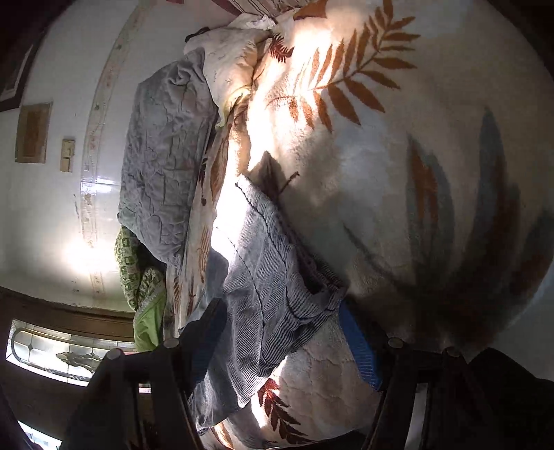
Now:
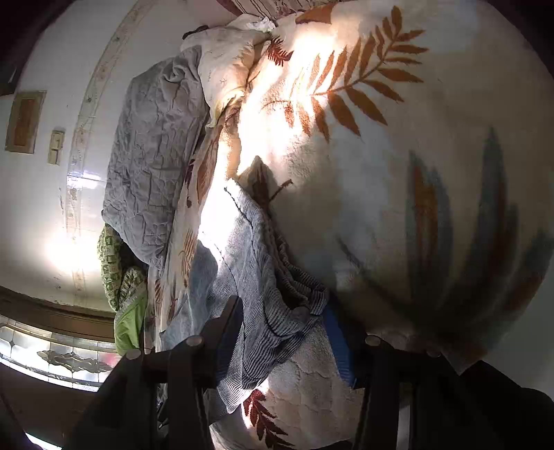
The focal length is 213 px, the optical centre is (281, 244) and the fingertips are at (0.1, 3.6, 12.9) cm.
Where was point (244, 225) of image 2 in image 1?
[255, 217]
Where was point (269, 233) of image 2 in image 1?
[285, 224]
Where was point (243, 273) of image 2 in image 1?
[260, 264]
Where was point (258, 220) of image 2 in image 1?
[271, 212]
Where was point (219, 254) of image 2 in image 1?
[233, 247]
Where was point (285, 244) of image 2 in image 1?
[298, 234]
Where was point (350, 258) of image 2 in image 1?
[356, 244]
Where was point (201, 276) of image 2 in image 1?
[217, 271]
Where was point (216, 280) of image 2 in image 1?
[231, 273]
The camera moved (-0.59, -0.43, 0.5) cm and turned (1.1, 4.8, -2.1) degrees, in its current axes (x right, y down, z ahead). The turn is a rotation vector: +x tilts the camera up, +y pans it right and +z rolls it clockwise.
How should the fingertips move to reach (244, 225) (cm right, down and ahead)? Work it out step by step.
Same point in image 1: (255, 217)
Lens distortion: small
Without the rotation = (255, 217) rotated by (-1.1, -4.8, 2.1) degrees = (238, 220)
Parallax in x = 238 - 244 = -6 px, too small to triangulate
Depth ≈ 17.3 cm
Right of the camera = (x - centre x) · depth / focal length = (244 - 281) · 17.3 / 213 = -3.0 cm
Down from the camera = (y - centre y) · depth / focal length = (225 - 244) · 17.3 / 213 = -1.5 cm
From the fingertips = (right, down, depth) - fingertips = (-3.0, -1.5, 17.3) - (0.1, 3.6, 12.9) = (-3.1, -5.1, 4.4) cm
Between the fingers? no
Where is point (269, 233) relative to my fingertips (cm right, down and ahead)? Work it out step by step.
Same point in image 1: (285, 224)
Lens distortion: small
Without the rotation = (285, 224) rotated by (-1.1, -4.8, 2.1) degrees = (268, 228)
Parallax in y = 228 - 233 = -5 px, too small to triangulate
Depth ≈ 14.9 cm
Right of the camera = (x - centre x) · depth / focal length = (269 - 281) · 14.9 / 213 = -0.8 cm
Down from the camera = (y - centre y) · depth / focal length = (233 - 244) · 14.9 / 213 = -0.8 cm
From the fingertips = (right, down, depth) - fingertips = (-0.8, -0.8, 14.9) - (0.1, 3.6, 12.9) = (-0.9, -4.4, 2.0) cm
Between the fingers? no
